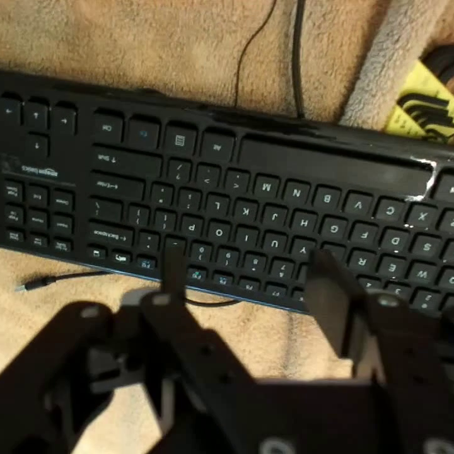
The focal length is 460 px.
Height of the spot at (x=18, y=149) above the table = 2.0 centimeters
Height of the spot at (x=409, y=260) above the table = 3.3 centimeters
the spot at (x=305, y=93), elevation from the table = 0.0 centimeters
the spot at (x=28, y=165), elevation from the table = 2.1 centimeters
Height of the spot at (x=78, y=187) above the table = 2.2 centimeters
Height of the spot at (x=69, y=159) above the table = 2.2 centimeters
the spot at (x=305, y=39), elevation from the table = 0.0 centimeters
